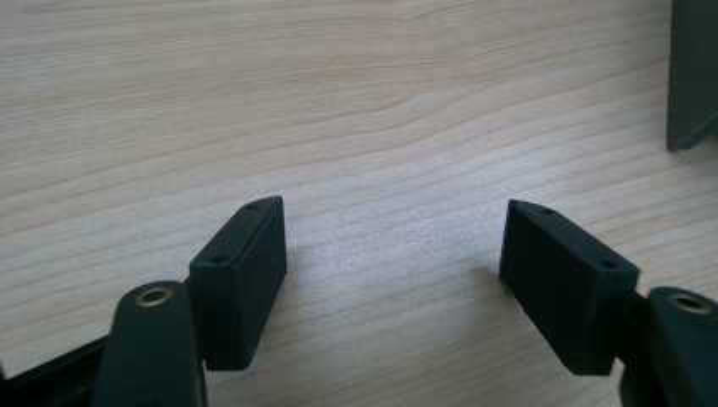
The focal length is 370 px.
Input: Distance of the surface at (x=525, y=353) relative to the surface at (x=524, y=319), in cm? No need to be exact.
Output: 1 cm
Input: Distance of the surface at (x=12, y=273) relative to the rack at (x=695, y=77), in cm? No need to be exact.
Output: 24 cm
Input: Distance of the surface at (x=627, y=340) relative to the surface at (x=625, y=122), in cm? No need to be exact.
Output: 11 cm
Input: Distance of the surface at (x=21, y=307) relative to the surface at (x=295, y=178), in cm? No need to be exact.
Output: 8 cm
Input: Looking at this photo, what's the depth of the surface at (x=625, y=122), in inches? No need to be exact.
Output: 6 in
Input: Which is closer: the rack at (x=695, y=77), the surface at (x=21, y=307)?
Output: the surface at (x=21, y=307)
